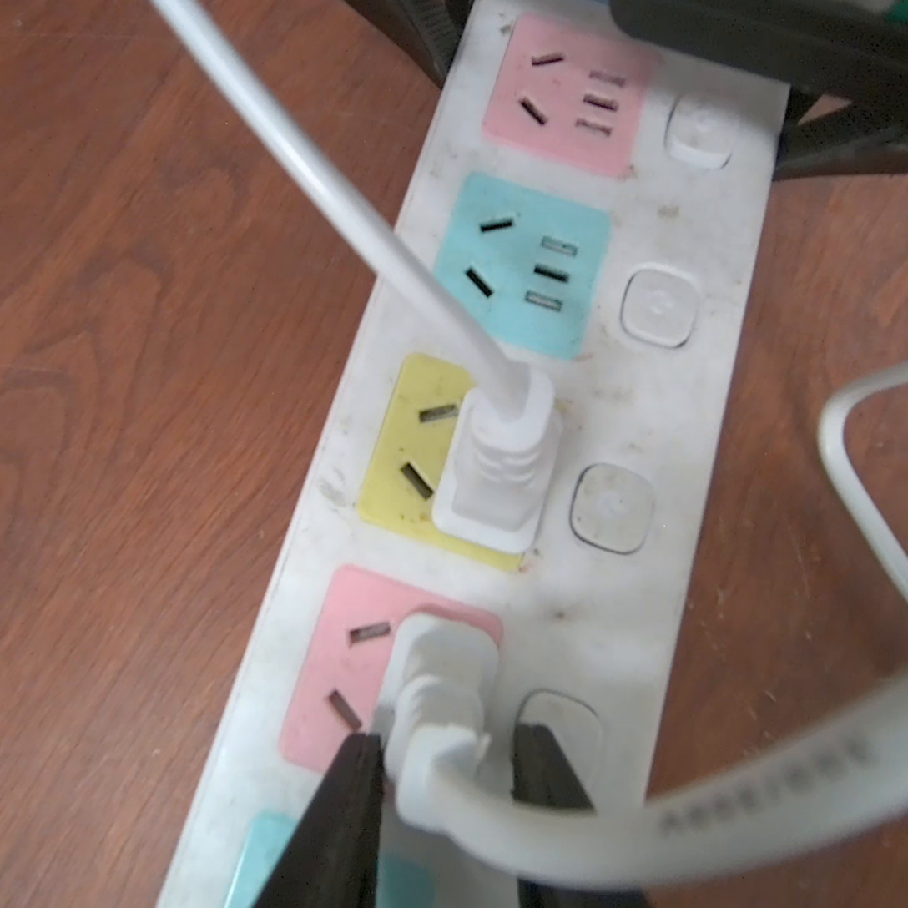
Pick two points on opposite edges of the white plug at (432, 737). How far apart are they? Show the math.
Actual size ≈ 3.2 cm
Opposite edges: (421, 829), (447, 619)
Size in the image = √((447 − 421)² + (829 − 619)²) = 212 px
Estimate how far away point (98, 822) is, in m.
0.123
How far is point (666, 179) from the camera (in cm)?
12.1
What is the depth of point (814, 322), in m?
0.149
